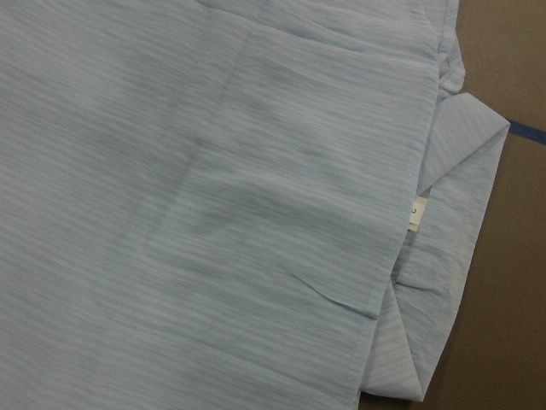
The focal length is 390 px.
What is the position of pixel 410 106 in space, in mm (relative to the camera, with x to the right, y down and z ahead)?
(100, -71, 288)

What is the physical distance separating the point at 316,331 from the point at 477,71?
0.745 ft

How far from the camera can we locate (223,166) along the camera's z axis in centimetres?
26.3

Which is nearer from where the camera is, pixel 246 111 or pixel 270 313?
pixel 270 313

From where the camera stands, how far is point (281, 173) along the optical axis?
0.270 metres

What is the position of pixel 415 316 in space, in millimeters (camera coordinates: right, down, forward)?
(92, 73, 257)

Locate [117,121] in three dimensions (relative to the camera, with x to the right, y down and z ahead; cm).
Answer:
(-10.9, -5.7, 27.5)

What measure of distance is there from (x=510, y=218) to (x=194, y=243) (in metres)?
0.218

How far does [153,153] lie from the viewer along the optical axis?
10.68 inches

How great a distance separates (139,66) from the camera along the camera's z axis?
0.285 metres

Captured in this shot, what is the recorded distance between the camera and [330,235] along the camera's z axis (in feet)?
0.872

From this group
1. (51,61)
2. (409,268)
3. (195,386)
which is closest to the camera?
(195,386)

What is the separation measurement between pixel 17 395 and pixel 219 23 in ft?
0.910

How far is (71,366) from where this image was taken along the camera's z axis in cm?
24.2

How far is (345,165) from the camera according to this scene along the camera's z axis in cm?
27.7

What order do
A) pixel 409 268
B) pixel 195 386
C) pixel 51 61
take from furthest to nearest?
pixel 51 61 > pixel 409 268 > pixel 195 386

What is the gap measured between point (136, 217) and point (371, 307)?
166 mm

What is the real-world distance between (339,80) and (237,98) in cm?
7.7

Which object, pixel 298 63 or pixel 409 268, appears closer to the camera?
pixel 409 268

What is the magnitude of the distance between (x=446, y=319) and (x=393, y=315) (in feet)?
0.114

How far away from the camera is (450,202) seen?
273mm

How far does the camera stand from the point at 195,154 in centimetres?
26.9

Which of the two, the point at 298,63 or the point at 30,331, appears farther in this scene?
the point at 298,63
